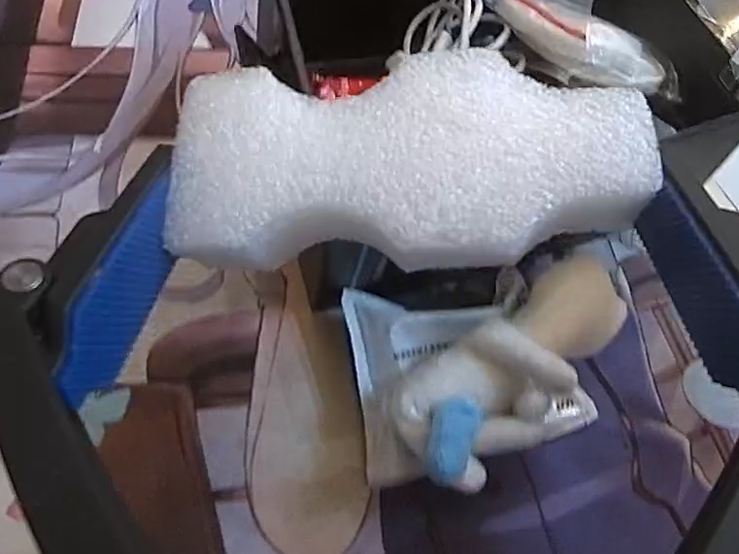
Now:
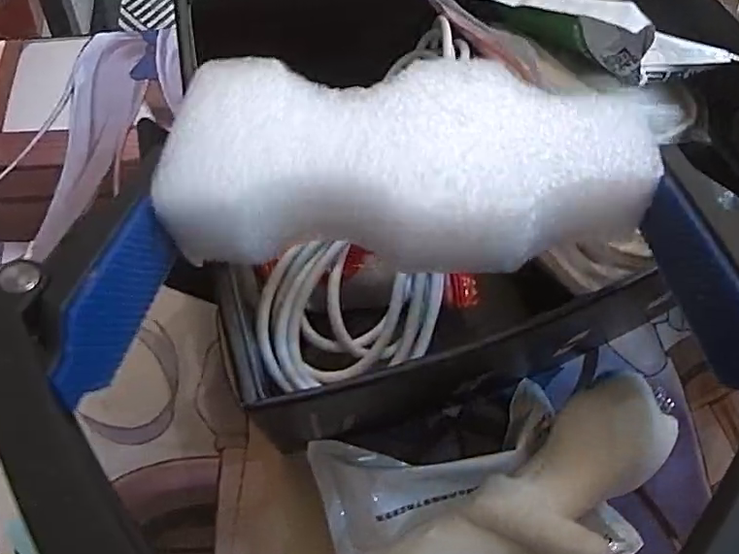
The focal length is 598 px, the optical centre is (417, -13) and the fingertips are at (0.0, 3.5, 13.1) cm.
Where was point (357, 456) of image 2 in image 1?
[380, 305]
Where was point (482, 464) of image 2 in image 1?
[476, 315]
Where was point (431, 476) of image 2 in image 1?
[436, 322]
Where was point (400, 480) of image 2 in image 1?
[412, 324]
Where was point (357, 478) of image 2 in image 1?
[379, 323]
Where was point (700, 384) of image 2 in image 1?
[648, 292]
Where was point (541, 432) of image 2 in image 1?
[520, 300]
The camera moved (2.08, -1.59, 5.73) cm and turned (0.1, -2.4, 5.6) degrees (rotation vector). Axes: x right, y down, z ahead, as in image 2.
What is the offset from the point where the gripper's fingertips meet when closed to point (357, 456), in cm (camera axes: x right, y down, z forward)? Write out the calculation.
Match in image 1: (380, 305)
Lens distortion: too large to triangulate
Depth ≈ 11.8 cm
Right of the camera ≈ -1.5 cm
Down from the camera ≈ 12.1 cm
Offset = (right, down, depth) - fingertips = (-1.5, 12.1, 11.8) - (0.0, 3.5, 13.1) = (-1.5, 8.6, -1.3) cm
Would the fingertips close on that exact spot? no
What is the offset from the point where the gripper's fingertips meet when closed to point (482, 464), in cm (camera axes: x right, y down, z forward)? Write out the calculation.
Match in image 1: (476, 315)
Lens distortion: too large to triangulate
Depth ≈ 11.4 cm
Right of the camera ≈ 1.6 cm
Down from the camera ≈ 12.0 cm
Offset = (right, down, depth) - fingertips = (1.6, 12.0, 11.4) - (0.0, 3.5, 13.1) = (1.6, 8.5, -1.7) cm
Would the fingertips close on that exact spot? no
